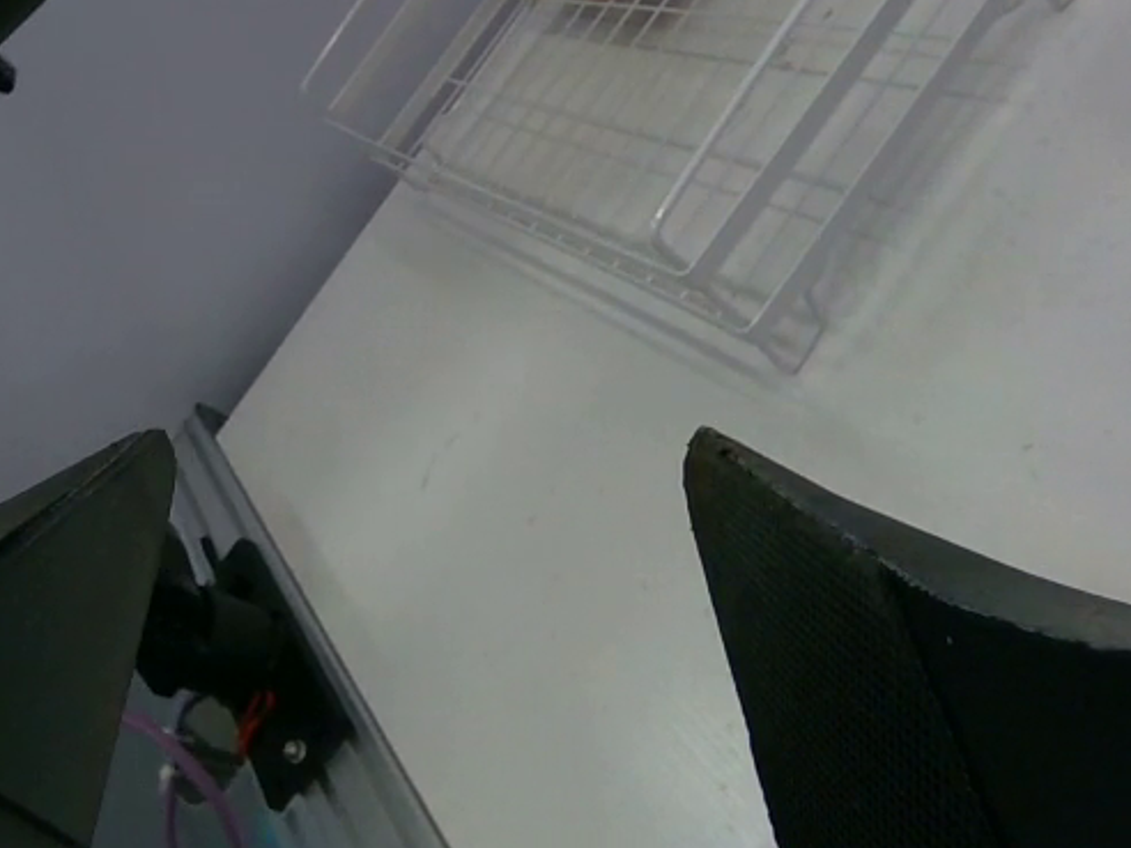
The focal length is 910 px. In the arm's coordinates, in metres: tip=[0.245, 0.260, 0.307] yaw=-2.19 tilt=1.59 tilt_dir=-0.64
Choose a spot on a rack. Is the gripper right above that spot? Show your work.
Rack: pixel (739, 104)
Where the gripper would land: (989, 785)
Error right in the picture ≈ 0.032 m, after correcting for the viewing angle (in raw pixels, the point is left of the landing spot)
Error up in the picture ≈ 0.223 m
Picture right, in the arm's axes = (cos(yaw), sin(yaw)) = (cos(-2.19), sin(-2.19)) = (-0.580, -0.814)
Picture up, in the arm's axes = (-sin(yaw), cos(yaw)) = (0.814, -0.580)
Move = error right × picture right + error up × picture up = 0.032 × (-0.580, -0.814) + 0.223 × (0.814, -0.580) = (0.163, -0.155) m
New position = tip + move = (0.245, 0.260) + (0.163, -0.155) = (0.408, 0.105) m
Distance to move = √(0.163² + (-0.155)²) = 0.225 m
Lined up (within 0.02 m)? 0.225 ≥ 0.02, so no
